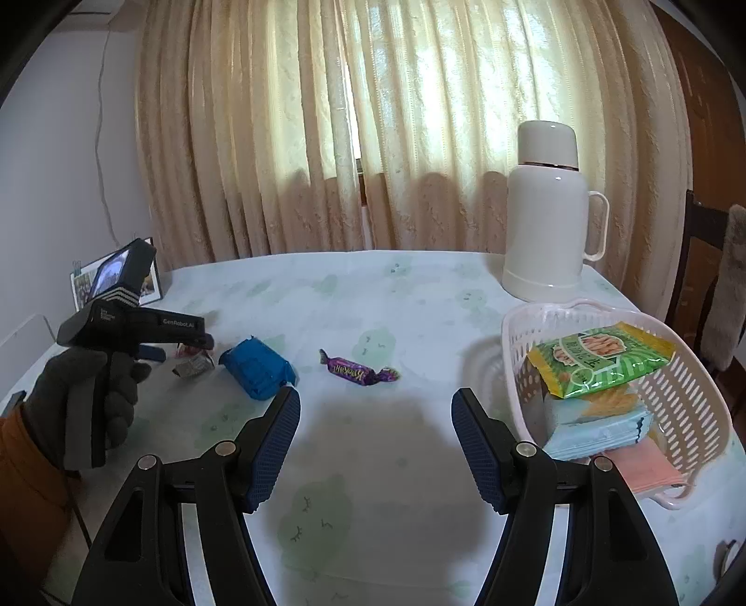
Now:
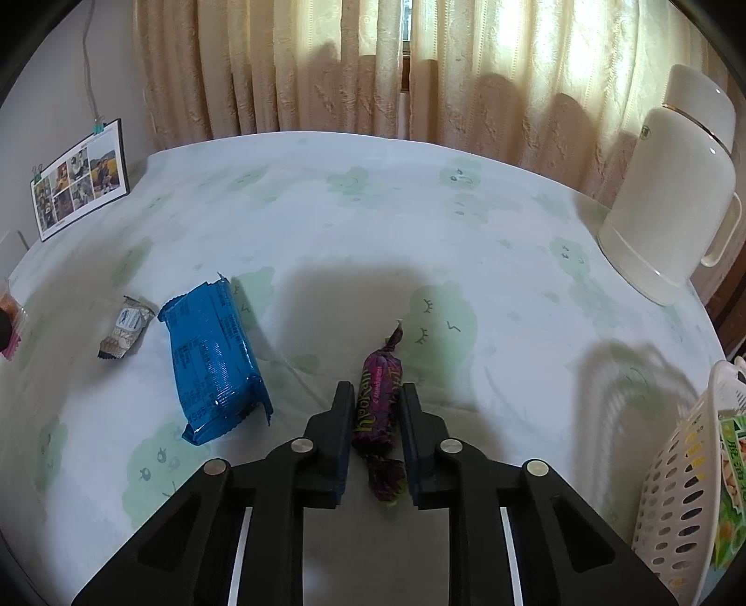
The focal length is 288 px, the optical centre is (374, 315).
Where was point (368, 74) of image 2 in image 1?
[334, 195]
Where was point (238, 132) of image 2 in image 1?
[236, 252]
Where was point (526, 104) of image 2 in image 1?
[459, 192]
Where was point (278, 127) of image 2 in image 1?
[269, 248]
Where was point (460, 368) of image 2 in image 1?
[385, 361]
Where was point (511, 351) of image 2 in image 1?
[416, 351]
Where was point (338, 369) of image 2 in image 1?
[322, 369]
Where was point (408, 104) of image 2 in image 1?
[369, 215]
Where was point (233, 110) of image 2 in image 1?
[230, 233]
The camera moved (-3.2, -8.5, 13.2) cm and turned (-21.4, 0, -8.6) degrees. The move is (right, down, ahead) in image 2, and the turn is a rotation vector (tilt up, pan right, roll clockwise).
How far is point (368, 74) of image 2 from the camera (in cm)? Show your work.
Same point in image 1: (334, 195)
Lens distortion: too large to triangulate
Depth ≈ 53.3 cm
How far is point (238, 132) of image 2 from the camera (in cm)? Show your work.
Same point in image 1: (236, 252)
Lens distortion: too large to triangulate
Depth ≈ 72.6 cm
